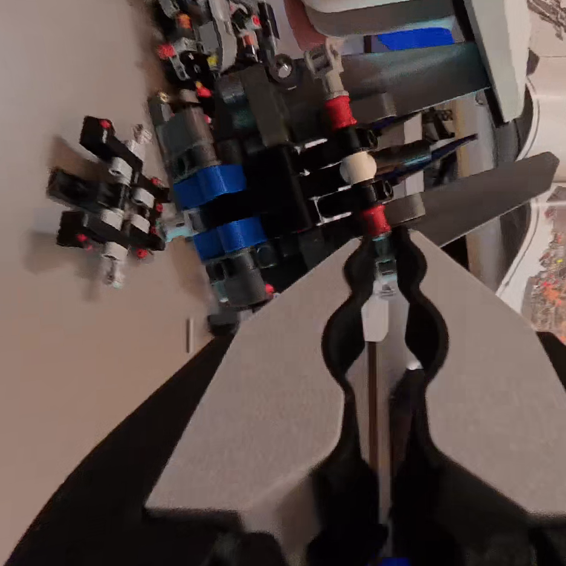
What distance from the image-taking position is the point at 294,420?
7.7cm

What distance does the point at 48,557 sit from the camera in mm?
65

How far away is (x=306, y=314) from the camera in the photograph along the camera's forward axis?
0.100m

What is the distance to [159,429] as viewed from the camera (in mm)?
80

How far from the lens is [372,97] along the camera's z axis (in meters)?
0.139

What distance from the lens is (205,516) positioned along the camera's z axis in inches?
2.62

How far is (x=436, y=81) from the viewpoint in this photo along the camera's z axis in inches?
5.56
